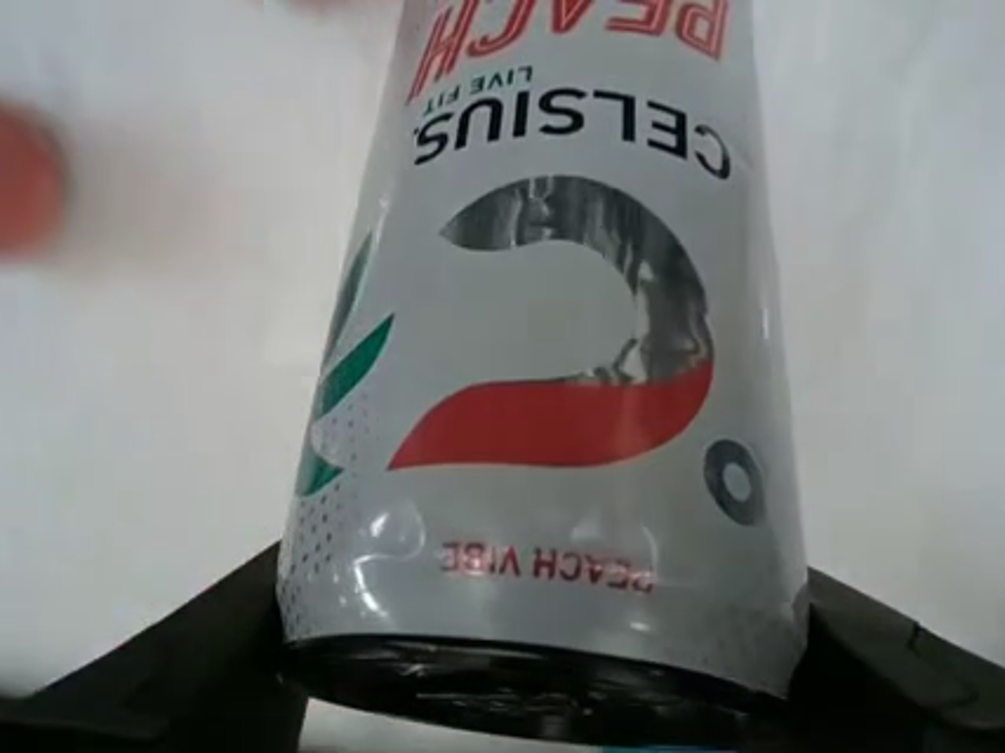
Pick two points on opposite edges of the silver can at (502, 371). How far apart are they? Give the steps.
True size ≈ 4.7 cm
Edges: (323, 371), (780, 371)
Size in the image = 780 − 323 = 457 px
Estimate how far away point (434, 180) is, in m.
0.08
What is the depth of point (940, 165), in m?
0.23
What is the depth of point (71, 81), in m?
0.28
